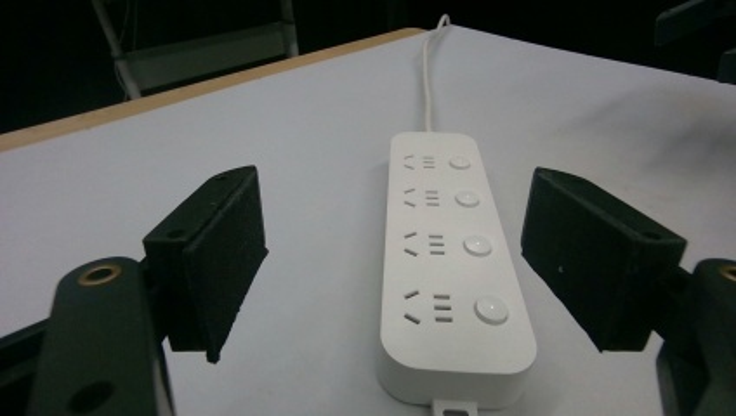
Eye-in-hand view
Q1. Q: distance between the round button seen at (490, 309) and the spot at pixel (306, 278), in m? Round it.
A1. About 0.11 m apart.

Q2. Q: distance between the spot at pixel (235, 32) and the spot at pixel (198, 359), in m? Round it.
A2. About 1.88 m apart.

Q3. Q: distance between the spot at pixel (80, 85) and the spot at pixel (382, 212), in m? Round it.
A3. About 1.67 m apart.

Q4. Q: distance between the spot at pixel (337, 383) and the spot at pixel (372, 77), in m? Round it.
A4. About 0.42 m apart.

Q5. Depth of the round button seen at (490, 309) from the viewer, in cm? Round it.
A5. The depth is 18 cm.

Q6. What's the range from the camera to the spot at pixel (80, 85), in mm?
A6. Depth: 1433 mm.

